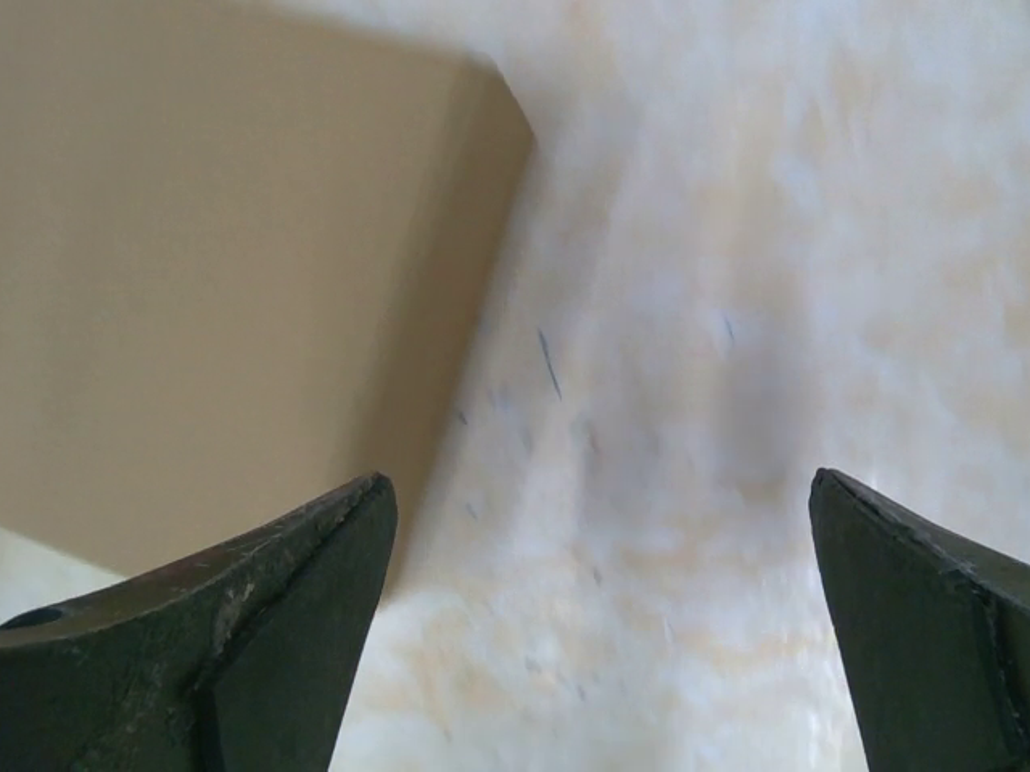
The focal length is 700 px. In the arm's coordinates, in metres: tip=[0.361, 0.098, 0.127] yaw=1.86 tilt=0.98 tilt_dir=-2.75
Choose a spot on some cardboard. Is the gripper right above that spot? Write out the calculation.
Cardboard: pixel (229, 172)
Going straight down, the gripper lands at: (649, 478)
Error right in the picture ≈ -0.123 m
Error up in the picture ≈ 0.093 m
Picture right, in the arm's axes = (cos(yaw), sin(yaw)) = (cos(1.86), sin(1.86)) = (-0.285, 0.958)
Picture up, in the arm's axes = (-sin(yaw), cos(yaw)) = (-0.958, -0.285)
Move = error right × picture right + error up × picture up = -0.123 × (-0.285, 0.958) + 0.093 × (-0.958, -0.285) = (-0.054, -0.144) m
New position = tip + move = (0.361, 0.098) + (-0.054, -0.144) = (0.307, -0.046) m
Length of the move = √((-0.054)² + (-0.144)²) = 0.154 m
Lined up (within 0.02 m)? 0.154 ≥ 0.02, so no
